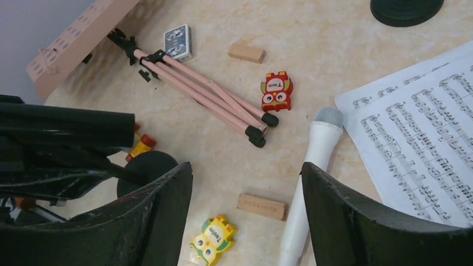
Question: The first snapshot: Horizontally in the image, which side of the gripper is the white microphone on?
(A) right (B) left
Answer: A

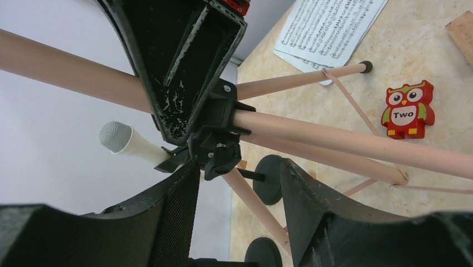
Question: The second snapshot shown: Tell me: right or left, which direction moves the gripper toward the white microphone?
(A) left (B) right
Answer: A

